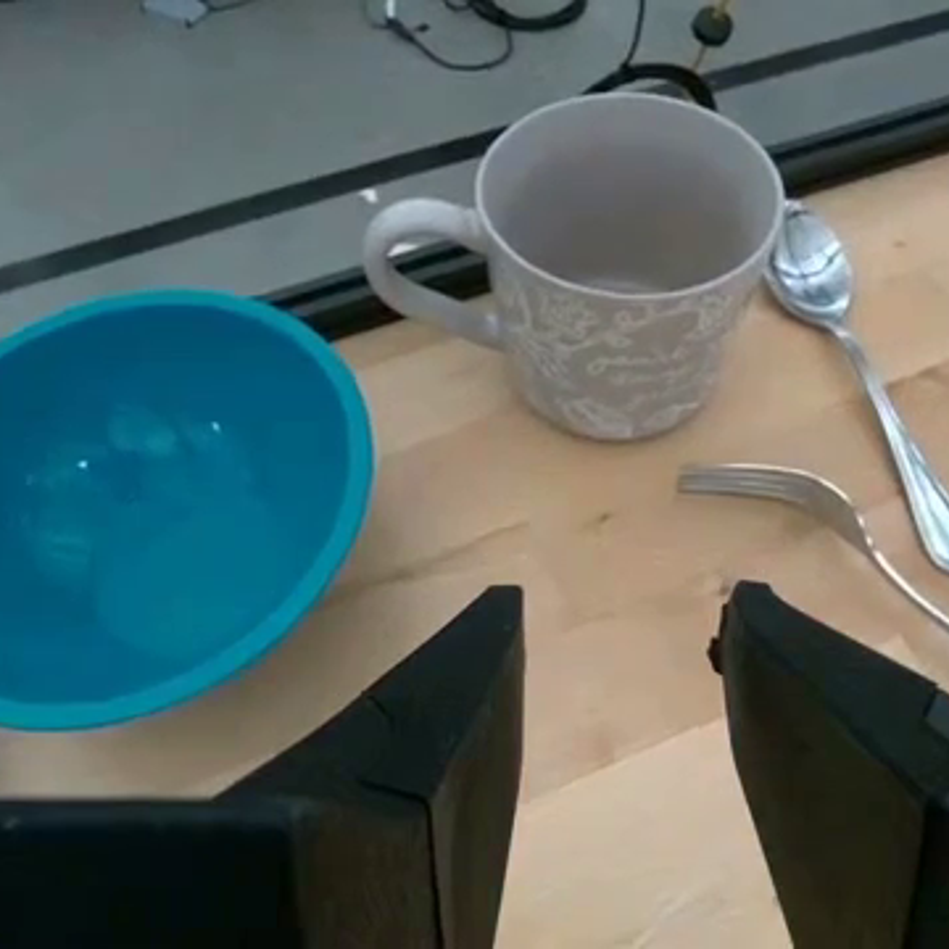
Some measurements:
Which image half, right or left, should the arm drop a lid in so it shares a side with the patterned mug? Right.
To retreat from the patterned mug, should a gripper at the image's centre head right or left in the picture? Left.
